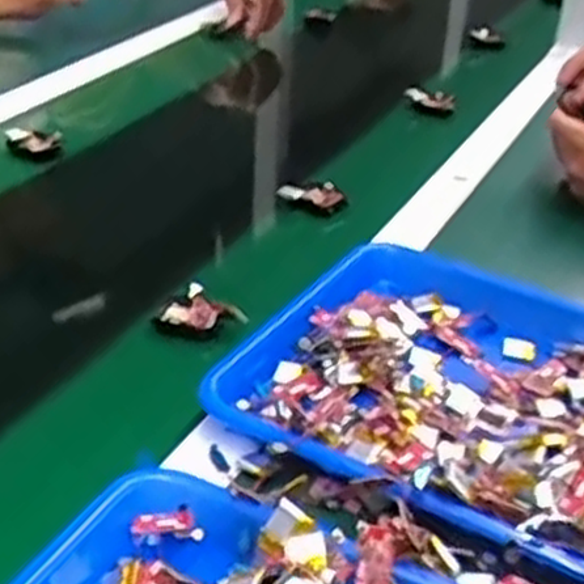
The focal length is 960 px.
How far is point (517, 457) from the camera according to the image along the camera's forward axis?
54.9 centimetres

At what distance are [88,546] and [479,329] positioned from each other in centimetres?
32.5

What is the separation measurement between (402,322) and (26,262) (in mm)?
876

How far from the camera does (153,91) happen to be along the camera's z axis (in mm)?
1232

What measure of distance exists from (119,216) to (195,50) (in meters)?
0.343

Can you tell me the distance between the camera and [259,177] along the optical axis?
157.1cm

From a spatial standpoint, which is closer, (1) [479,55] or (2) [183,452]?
(2) [183,452]

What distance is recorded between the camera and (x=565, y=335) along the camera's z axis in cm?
68.7

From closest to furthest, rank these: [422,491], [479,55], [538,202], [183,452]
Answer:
1. [422,491]
2. [183,452]
3. [538,202]
4. [479,55]

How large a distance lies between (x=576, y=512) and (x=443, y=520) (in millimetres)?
72

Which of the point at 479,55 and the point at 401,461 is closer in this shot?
the point at 401,461

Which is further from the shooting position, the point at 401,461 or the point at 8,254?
the point at 8,254

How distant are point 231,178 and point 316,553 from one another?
1.152 metres

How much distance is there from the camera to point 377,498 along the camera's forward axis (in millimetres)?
518

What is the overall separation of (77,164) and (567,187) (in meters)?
0.804

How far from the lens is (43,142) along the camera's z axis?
0.892 meters

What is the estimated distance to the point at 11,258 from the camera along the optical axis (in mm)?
1401

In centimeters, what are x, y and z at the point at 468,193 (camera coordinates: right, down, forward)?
(16.6, -9.3, 90.9)

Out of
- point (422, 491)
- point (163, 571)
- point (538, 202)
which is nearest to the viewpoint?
point (163, 571)

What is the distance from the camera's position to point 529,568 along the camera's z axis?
0.469 m

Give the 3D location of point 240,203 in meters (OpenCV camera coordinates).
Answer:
(-0.084, -0.144, 1.594)

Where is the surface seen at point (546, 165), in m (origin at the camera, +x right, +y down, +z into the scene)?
(0.226, -0.112, 0.857)

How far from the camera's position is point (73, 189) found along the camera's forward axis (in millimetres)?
1434
